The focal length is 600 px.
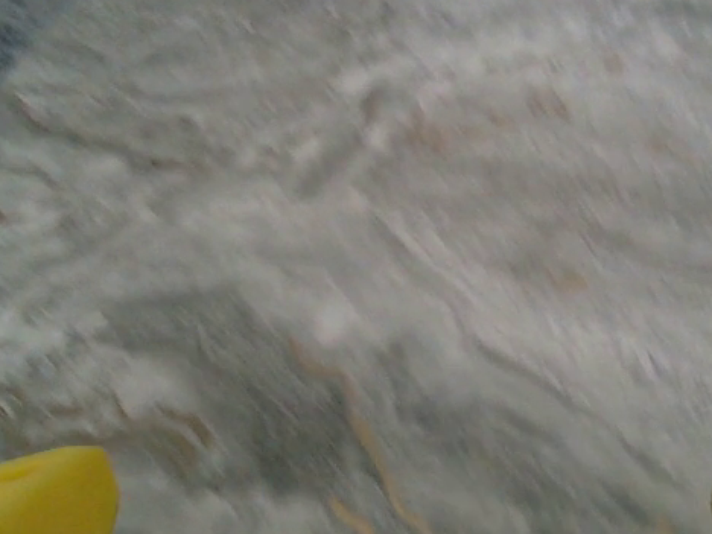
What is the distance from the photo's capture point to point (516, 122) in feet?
0.667

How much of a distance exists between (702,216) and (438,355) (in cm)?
8.9

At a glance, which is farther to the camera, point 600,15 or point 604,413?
point 600,15

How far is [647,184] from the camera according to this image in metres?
0.178

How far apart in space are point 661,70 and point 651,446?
14.1 cm

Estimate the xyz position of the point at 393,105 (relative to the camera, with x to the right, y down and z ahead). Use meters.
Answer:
(0.014, -0.060, 0.220)

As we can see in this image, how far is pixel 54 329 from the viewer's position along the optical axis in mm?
185

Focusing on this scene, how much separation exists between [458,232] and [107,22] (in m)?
0.214

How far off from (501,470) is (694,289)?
0.240 ft

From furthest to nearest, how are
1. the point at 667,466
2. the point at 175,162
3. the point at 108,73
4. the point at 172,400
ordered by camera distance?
1. the point at 108,73
2. the point at 175,162
3. the point at 172,400
4. the point at 667,466

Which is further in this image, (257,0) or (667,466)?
(257,0)

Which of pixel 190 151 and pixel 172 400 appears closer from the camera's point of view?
pixel 172 400

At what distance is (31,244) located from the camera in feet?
0.685

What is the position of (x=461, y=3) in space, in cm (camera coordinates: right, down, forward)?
(4.5, -11.3, 25.1)

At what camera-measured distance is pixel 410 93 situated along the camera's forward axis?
22.2 cm

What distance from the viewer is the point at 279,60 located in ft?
0.816

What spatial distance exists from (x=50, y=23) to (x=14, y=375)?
7.76 inches

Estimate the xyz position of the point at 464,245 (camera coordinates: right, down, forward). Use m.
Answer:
(0.033, -0.006, 0.177)

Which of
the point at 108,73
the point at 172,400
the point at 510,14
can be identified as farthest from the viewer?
the point at 108,73

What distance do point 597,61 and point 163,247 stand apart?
0.553ft

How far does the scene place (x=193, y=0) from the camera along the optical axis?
28.9 cm

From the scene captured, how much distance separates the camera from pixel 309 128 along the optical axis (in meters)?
0.220

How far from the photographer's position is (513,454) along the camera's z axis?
139 millimetres
